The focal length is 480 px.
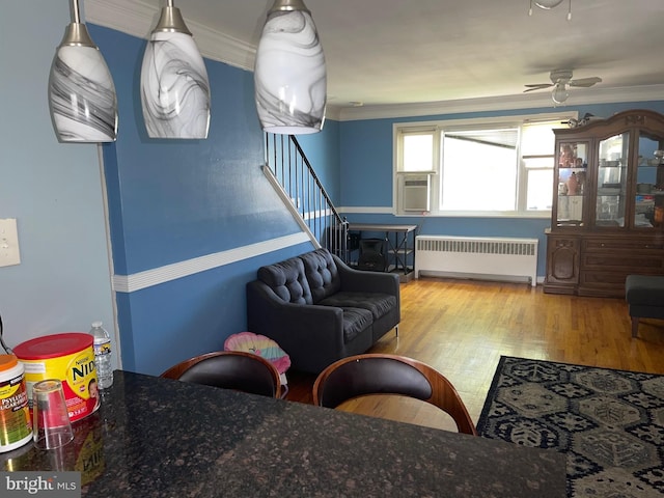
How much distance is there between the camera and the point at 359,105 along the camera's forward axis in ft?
22.4

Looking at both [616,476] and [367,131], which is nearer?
[616,476]

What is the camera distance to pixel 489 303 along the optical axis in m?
5.57

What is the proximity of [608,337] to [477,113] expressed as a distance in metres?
3.50

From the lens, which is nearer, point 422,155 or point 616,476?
point 616,476

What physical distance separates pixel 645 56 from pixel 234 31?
11.2 ft

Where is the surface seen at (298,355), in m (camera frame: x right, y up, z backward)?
(-0.24, -0.77, -3.50)

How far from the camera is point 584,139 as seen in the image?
565 centimetres

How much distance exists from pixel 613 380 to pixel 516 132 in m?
4.01

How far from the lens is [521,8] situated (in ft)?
9.38

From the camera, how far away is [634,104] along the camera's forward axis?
5.77m

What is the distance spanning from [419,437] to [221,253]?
2582 mm

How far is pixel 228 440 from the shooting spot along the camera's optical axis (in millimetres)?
1115

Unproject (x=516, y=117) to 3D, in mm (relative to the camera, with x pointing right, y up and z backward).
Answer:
(2429, 1731, -6359)

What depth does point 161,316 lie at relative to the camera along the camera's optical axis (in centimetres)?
295

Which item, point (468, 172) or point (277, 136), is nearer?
point (277, 136)

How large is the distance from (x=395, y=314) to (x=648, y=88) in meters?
4.15

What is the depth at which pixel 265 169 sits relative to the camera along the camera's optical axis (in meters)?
3.97

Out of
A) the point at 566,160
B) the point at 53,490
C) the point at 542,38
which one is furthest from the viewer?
the point at 566,160

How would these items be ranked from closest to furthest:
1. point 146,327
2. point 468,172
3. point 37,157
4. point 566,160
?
point 37,157, point 146,327, point 566,160, point 468,172

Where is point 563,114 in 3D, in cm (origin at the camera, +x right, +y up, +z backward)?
(294, 170, -611)

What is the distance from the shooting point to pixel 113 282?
2635 mm

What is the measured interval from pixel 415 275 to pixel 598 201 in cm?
252
